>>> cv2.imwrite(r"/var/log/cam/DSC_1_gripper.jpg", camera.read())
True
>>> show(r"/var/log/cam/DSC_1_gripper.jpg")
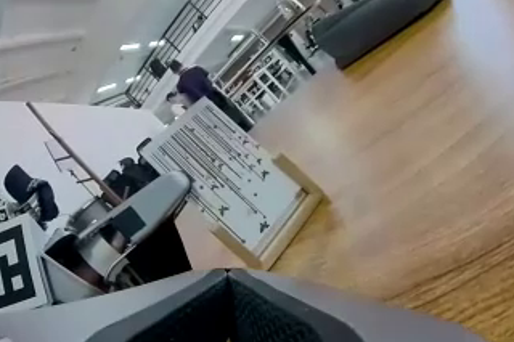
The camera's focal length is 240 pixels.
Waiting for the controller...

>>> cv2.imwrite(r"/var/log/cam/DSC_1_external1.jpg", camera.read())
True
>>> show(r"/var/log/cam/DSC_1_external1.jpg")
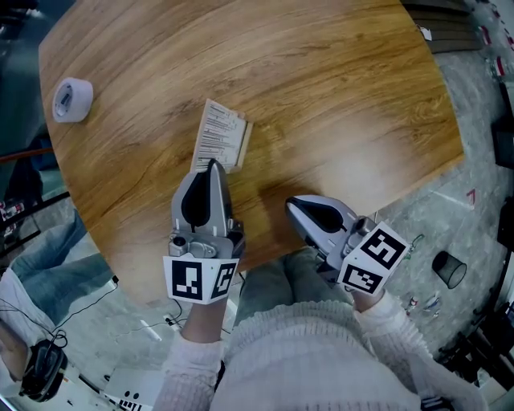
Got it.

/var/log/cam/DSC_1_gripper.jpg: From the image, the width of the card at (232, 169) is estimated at 8.1cm.
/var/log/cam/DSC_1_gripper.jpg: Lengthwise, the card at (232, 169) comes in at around 14.5cm.
